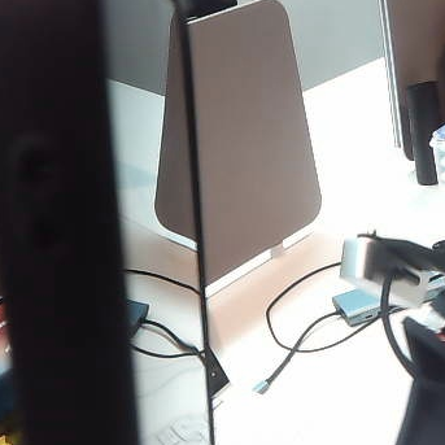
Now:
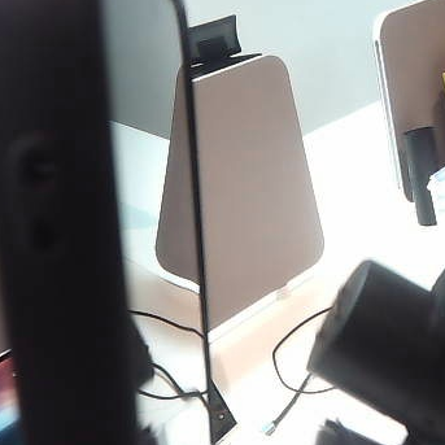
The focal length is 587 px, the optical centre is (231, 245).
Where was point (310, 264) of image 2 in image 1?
[306, 222]
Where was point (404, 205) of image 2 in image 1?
[404, 164]
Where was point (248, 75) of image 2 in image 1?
[246, 18]
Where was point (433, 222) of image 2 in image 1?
[434, 182]
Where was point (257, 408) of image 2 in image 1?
[250, 366]
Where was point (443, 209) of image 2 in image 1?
out of view
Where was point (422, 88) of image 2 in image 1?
[426, 41]
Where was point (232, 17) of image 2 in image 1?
out of view
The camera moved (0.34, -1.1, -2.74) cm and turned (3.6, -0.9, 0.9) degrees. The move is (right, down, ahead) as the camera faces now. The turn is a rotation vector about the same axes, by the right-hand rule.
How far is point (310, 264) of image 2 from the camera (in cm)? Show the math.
Same point in image 1: (306, 222)
Lens distortion: small
Corrected for the turn = (306, 222) rotated by (-3.6, 0.9, -0.9) degrees = (315, 258)
Shift in y = 258 - 264 = -6 px, too small to triangulate
Depth by eye ≈ 91.2 cm
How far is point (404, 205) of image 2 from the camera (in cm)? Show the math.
Same point in image 1: (404, 164)
Lens distortion: small
Corrected for the turn = (404, 164) rotated by (-3.6, 0.9, -0.9) degrees = (412, 198)
Shift in x = 412 - 404 = 8 px, too small to triangulate
Depth by eye ≈ 111.2 cm
